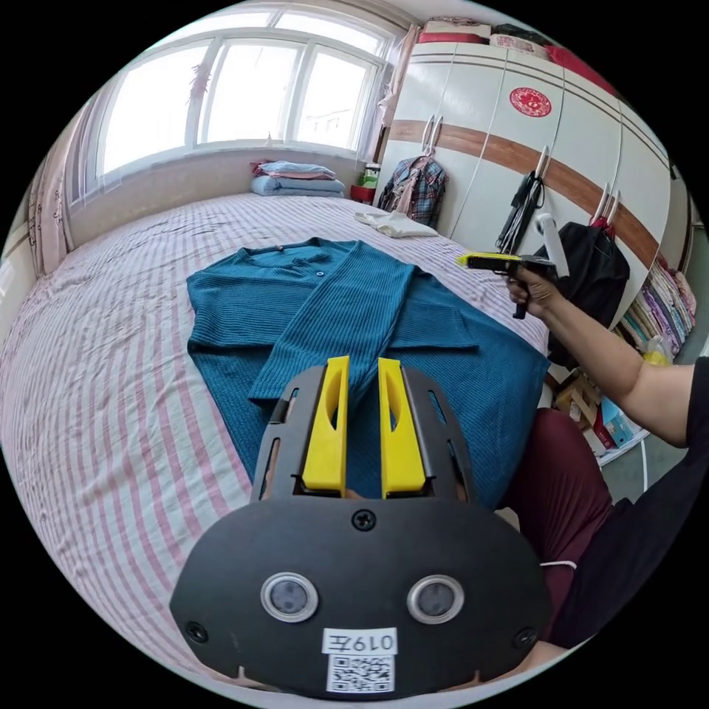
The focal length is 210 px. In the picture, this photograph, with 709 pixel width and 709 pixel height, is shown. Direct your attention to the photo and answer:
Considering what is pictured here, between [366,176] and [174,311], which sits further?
[366,176]

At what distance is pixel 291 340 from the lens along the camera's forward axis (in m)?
0.348

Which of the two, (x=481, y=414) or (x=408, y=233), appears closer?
(x=481, y=414)

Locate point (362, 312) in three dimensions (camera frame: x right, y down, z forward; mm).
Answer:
(11, -105, 449)

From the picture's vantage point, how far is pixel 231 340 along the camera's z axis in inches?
13.03

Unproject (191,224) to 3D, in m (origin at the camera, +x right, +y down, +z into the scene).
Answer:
(-0.916, -0.749, 0.777)

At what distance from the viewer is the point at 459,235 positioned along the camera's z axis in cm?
188.1

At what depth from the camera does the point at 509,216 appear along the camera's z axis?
4.424 ft

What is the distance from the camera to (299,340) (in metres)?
0.354

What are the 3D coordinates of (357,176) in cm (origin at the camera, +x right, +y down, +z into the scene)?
(-0.3, -269.8, 235.4)

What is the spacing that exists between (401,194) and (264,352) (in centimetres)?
242.5

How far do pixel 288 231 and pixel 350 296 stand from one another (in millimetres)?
596

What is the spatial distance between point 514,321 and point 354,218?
107.6 cm

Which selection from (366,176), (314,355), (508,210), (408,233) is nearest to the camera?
(314,355)

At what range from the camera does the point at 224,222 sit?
80.7 centimetres

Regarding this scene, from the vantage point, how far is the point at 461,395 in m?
0.349

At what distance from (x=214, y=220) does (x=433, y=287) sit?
1.186 metres

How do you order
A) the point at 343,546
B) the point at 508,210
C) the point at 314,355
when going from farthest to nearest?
the point at 508,210, the point at 314,355, the point at 343,546

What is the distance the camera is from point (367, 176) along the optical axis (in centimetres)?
232.2

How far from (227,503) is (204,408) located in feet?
0.482

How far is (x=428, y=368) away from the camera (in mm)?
385

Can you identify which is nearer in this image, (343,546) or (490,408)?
(343,546)

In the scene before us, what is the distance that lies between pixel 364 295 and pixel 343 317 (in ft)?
0.375
